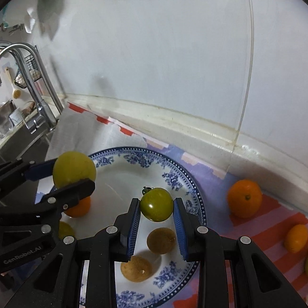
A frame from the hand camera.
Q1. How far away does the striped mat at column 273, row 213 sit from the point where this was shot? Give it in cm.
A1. Roughly 12.0 cm

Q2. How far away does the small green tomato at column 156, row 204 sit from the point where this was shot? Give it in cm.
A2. Roughly 10.8 cm

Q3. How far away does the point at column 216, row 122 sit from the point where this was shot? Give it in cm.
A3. Roughly 15.3 cm

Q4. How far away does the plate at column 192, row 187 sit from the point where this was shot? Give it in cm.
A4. Roughly 15.7 cm

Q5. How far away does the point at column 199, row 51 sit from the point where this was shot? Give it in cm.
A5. Roughly 10.8 cm

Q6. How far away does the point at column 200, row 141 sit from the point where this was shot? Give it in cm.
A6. Roughly 16.9 cm

